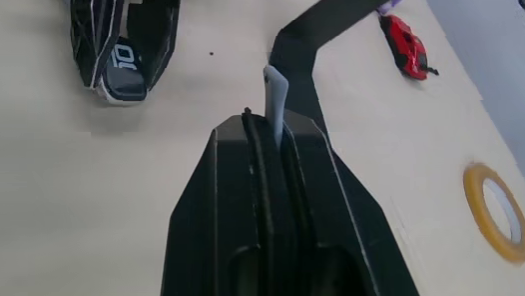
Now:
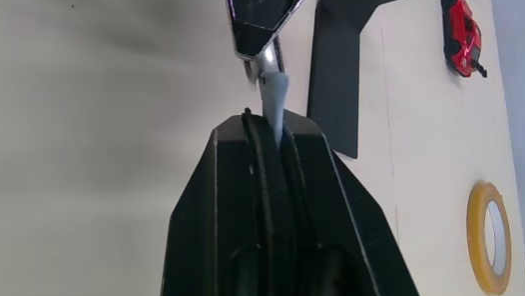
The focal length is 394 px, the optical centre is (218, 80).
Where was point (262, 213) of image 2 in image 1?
on the gripper
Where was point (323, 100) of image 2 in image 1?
hidden
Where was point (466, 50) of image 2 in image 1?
[413, 59]
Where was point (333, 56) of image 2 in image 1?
[296, 98]
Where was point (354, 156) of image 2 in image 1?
hidden
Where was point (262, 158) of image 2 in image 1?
on the gripper
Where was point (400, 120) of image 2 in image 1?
[372, 131]
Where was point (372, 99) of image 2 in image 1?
[341, 121]
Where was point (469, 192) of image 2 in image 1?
[462, 175]
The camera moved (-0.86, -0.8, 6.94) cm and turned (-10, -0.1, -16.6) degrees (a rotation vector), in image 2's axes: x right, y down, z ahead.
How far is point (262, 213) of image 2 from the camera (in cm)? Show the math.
Match in image 1: it moves with the camera, so can't triangulate
Estimated depth ≈ 6.2 cm
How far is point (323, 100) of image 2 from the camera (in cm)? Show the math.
Match in image 1: hidden, so can't triangulate
Estimated depth ≈ 24.3 cm
